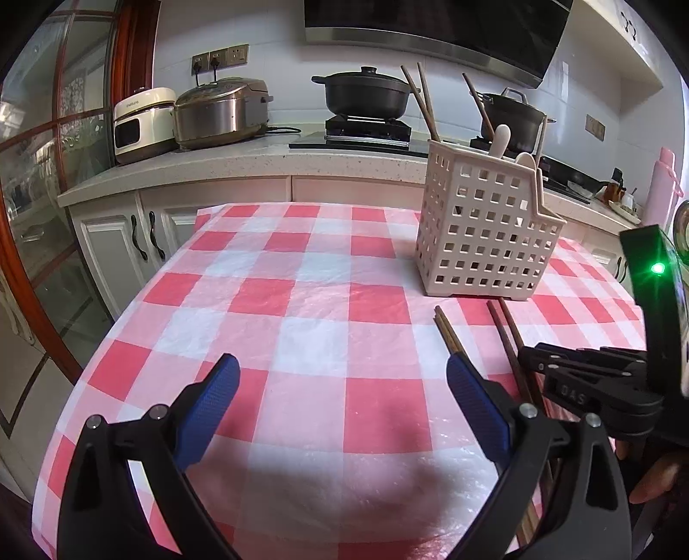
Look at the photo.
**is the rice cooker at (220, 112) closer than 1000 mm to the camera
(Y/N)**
Y

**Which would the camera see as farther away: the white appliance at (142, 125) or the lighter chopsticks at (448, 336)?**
the white appliance

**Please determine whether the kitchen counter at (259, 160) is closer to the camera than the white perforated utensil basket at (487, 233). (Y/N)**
N

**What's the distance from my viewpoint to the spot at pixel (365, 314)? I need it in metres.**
0.241 m

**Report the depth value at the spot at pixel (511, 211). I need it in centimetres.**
20.2 cm

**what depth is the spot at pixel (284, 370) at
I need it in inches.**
7.3 in

